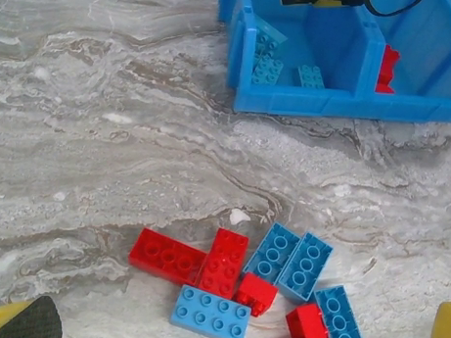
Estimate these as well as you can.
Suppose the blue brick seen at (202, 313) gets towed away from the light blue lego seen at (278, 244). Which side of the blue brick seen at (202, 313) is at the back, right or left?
Right.
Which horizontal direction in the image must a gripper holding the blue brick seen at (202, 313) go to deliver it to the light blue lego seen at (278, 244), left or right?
Right.
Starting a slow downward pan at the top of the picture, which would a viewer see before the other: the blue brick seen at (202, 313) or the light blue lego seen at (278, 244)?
The light blue lego.
